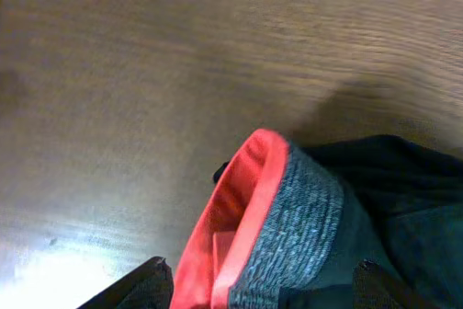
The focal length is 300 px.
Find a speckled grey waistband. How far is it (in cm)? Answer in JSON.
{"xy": [299, 229], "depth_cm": 14.0}
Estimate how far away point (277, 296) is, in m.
0.183
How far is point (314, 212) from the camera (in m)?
0.141
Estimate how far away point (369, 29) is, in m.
0.216
